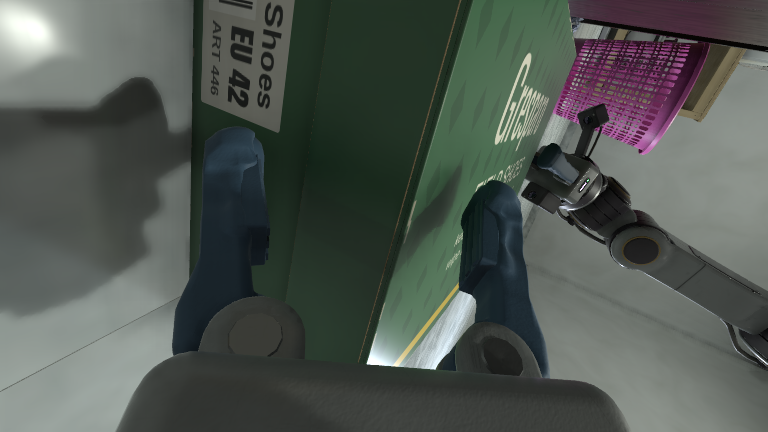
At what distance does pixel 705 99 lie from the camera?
2044 millimetres

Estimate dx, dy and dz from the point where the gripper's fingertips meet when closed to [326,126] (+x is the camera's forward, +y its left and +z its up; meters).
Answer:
(-0.013, 0.014, 0.016)

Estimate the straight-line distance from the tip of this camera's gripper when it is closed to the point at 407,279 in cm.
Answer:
3.9

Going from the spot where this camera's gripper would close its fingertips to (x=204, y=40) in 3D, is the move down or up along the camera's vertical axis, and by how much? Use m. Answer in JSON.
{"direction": "up", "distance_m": 0.056}

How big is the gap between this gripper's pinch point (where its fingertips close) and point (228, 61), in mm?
72

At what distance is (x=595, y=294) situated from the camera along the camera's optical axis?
408.6 cm

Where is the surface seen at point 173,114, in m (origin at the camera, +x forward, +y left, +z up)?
(0.142, 0.088, 0.042)

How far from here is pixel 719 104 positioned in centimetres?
299.4

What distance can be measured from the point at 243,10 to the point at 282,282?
0.340 ft

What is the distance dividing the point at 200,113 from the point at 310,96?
0.202 ft

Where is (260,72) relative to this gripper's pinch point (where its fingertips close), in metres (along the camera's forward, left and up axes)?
(0.001, 0.040, 0.039)

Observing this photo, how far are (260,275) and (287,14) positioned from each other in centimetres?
10.3

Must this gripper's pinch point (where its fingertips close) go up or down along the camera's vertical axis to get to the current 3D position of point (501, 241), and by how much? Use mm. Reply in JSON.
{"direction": "down", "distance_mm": 21}

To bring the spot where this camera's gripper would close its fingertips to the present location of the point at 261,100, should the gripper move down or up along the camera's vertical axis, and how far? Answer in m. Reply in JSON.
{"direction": "up", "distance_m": 0.030}

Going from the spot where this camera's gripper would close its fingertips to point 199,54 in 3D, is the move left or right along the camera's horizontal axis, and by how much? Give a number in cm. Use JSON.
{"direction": "left", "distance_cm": 7.0}

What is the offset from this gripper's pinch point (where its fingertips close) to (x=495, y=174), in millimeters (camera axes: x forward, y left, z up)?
(82, -71, 12)

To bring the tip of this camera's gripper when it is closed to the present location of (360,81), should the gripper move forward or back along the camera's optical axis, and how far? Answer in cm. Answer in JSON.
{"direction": "back", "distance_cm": 2.2}

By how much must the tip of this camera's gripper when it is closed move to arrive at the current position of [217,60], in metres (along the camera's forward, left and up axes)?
(0.011, 0.060, 0.048)

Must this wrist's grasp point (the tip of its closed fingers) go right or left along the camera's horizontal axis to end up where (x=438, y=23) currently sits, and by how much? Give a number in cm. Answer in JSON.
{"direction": "right", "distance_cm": 1.8}

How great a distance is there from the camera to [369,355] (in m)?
0.125
